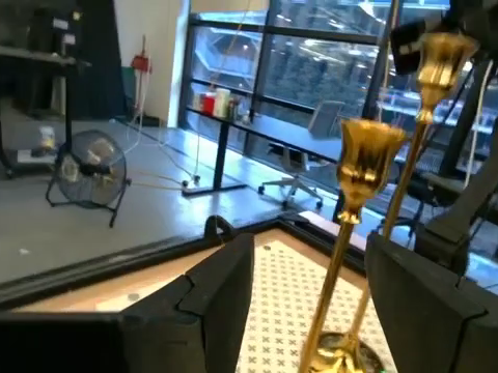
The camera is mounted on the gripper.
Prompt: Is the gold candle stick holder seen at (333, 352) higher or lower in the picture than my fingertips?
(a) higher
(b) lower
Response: b

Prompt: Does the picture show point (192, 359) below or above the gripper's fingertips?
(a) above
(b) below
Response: b

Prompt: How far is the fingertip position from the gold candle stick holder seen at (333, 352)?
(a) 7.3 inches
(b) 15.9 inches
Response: a

